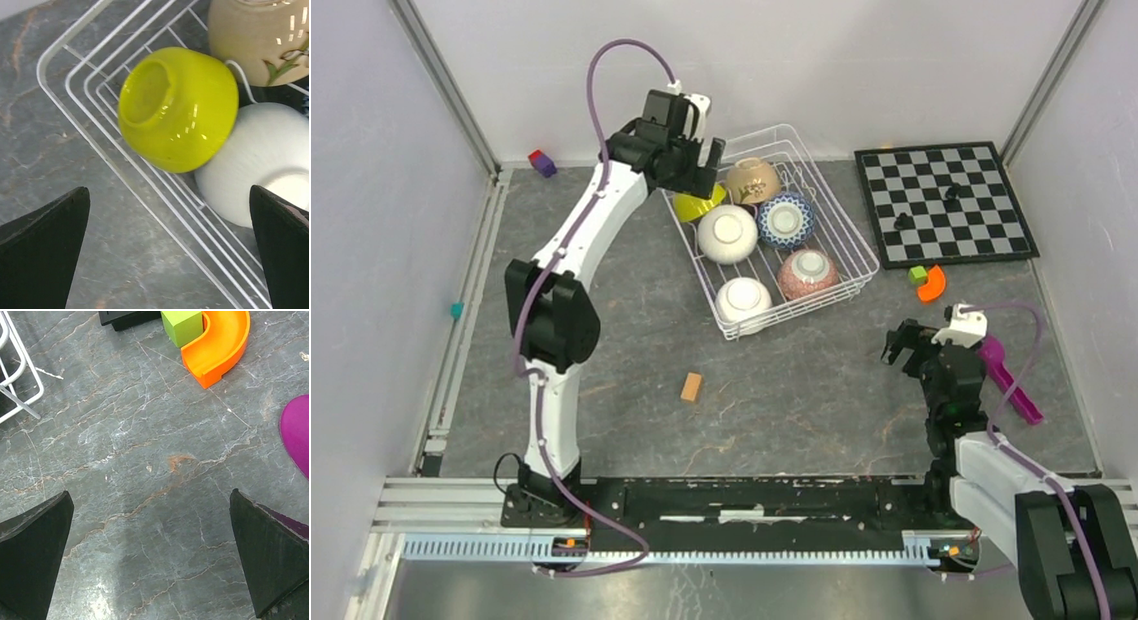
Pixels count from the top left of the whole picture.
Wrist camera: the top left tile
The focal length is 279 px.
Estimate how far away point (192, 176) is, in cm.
32.8
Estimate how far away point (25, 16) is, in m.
0.324
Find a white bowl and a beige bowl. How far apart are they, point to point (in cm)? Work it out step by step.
White bowl: pixel (267, 161), depth ≈ 20.6 cm
Beige bowl: pixel (274, 35), depth ≈ 20.5 cm
Gap in the image plane ≈ 9.3 cm
Depth gap = 20.6 - 20.5 = 0.1 cm
Straight-line distance = sqrt(gap in the image plane^2 + depth gap^2) = sqrt(9.3^2 + 0.1^2) = 9.3 cm
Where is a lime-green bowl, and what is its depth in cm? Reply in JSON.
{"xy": [178, 106], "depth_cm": 20.4}
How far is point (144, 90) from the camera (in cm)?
22.7
